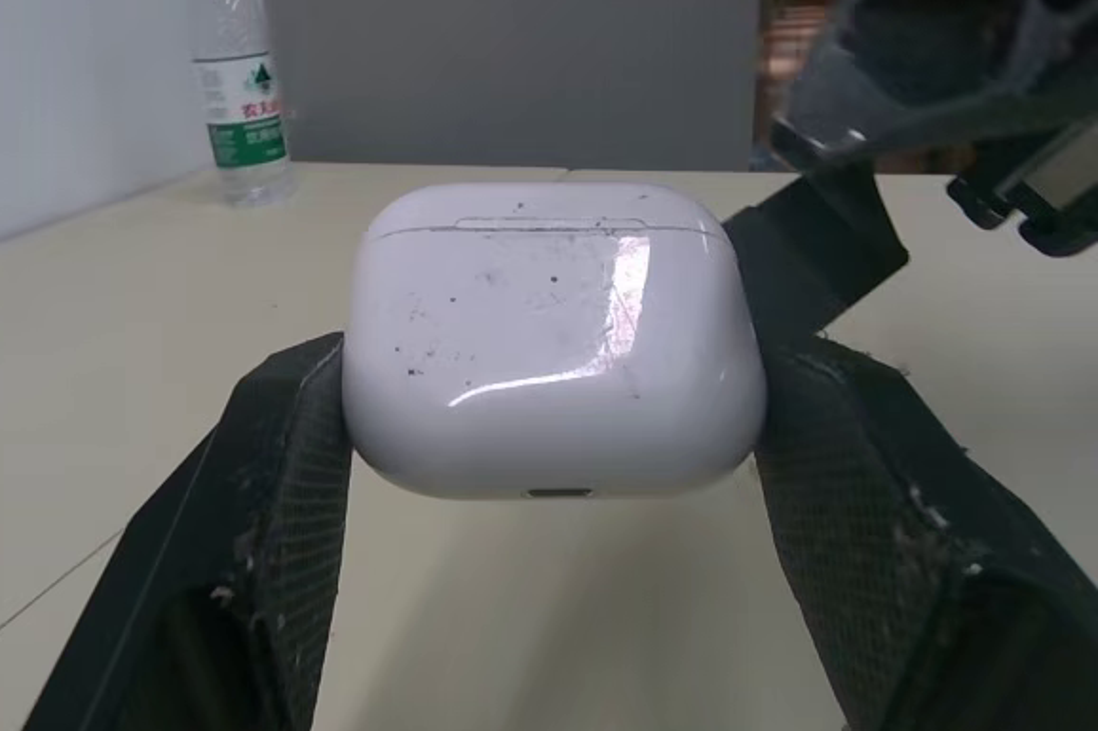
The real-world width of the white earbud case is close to five centimetres.
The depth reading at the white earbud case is eight centimetres.
